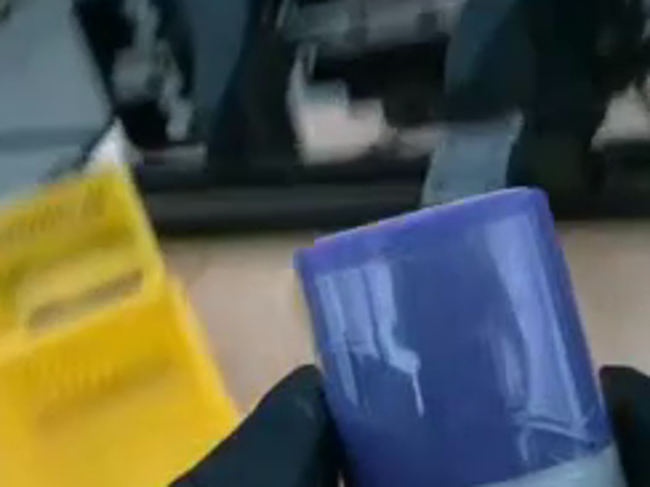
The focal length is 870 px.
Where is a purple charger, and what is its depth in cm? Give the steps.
Position in the image: (464, 397)
Opposite edges: (330, 412), (586, 348)
Apparent size = sqrt((586 - 330)^2 + (412 - 348)^2) = 264 px
Physical size ≈ 2.7 cm
Distance from the camera = focal length * physical size / apparent size = 870 * 2.7 / 264 = 8.9 cm
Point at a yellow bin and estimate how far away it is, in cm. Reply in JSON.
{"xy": [97, 411], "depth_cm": 45.3}
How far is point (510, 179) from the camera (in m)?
0.52
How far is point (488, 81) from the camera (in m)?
0.17
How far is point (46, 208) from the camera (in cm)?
55.1
